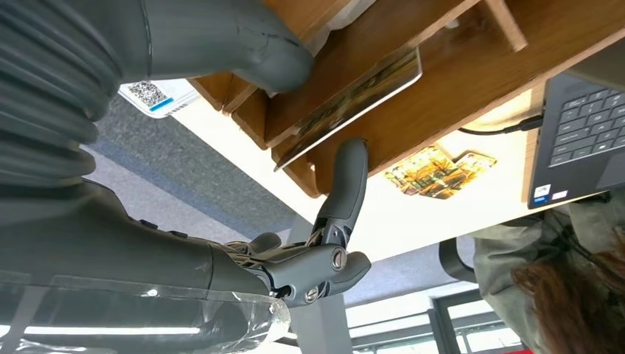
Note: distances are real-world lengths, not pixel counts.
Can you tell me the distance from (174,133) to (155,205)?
23.05 inches

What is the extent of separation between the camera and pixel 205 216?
187.9cm

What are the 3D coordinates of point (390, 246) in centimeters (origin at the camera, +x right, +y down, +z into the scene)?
(13.2, 11.1, 53.5)

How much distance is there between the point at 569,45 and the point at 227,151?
0.912 ft

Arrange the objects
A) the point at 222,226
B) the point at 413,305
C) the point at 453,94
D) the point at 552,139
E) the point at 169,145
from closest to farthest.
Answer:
the point at 453,94 → the point at 552,139 → the point at 169,145 → the point at 222,226 → the point at 413,305

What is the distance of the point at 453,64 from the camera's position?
0.13 m

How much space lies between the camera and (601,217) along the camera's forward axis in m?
0.58

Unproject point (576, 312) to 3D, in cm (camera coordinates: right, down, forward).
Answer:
(47.4, 23.5, 56.2)

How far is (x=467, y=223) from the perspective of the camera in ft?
1.61

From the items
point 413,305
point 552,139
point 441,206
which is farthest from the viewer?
point 413,305

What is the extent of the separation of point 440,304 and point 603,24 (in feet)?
12.71

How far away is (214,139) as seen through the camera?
30.8 centimetres

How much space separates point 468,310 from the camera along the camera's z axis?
3402 millimetres

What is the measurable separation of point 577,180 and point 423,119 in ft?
1.27

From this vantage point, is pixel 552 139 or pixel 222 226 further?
pixel 222 226

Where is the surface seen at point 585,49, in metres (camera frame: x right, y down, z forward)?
(0.084, -0.040, 0.096)

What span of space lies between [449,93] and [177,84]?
181mm

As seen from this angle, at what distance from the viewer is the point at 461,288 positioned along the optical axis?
11.078ft

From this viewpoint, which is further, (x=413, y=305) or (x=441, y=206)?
(x=413, y=305)

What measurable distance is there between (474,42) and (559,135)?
0.27 m

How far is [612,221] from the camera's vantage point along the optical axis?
573 mm

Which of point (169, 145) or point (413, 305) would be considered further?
point (413, 305)

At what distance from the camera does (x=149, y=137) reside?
136.9cm
